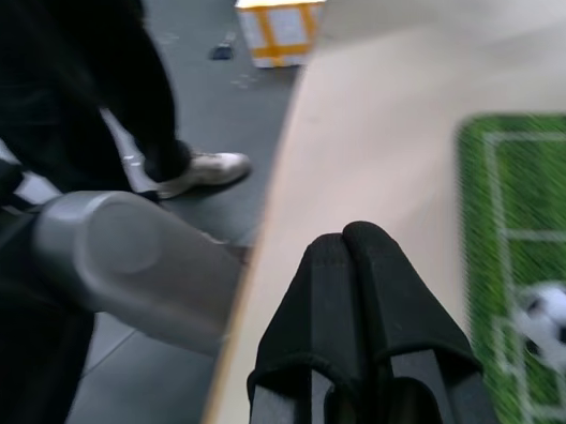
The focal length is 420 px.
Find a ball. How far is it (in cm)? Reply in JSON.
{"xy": [561, 322], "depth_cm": 12.8}
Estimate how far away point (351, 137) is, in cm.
18.7
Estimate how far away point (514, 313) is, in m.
0.14
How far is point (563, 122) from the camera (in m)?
0.18
